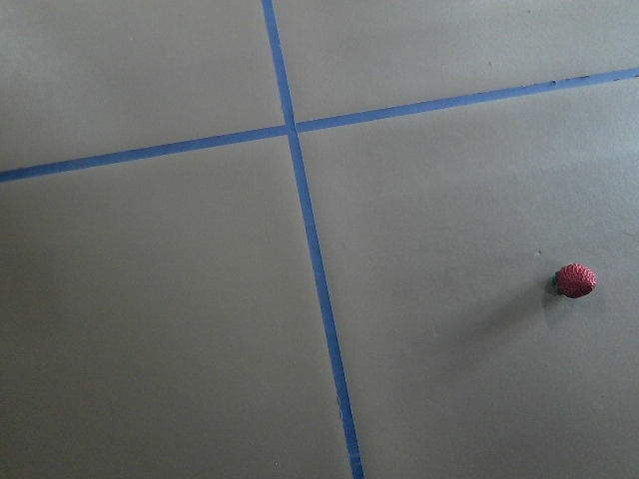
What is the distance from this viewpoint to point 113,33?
0.442 m

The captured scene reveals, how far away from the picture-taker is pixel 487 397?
41.4 cm

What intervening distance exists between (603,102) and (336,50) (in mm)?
268

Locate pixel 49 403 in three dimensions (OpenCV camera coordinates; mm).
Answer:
(-231, 138, 395)

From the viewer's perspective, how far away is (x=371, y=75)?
0.449m

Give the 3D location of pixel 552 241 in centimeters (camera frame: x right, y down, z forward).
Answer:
(21.9, 0.0, 43.6)

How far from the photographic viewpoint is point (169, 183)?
42.6 centimetres

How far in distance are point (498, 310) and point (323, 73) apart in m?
0.277

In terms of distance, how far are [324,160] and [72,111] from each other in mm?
238

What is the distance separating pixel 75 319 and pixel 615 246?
499 mm

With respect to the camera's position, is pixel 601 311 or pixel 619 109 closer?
pixel 601 311

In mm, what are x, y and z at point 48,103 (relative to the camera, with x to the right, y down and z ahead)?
(-252, -129, 429)

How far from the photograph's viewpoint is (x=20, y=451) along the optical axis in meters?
0.388

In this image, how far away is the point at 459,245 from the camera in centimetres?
43.1

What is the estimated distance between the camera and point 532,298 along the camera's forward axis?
0.428 m

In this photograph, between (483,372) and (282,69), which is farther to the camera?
(282,69)

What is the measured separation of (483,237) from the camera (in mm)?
433

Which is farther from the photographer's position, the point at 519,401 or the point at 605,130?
the point at 605,130

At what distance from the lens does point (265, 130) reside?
0.438 metres

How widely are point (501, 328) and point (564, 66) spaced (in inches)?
10.57

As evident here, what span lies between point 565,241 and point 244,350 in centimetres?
31.4
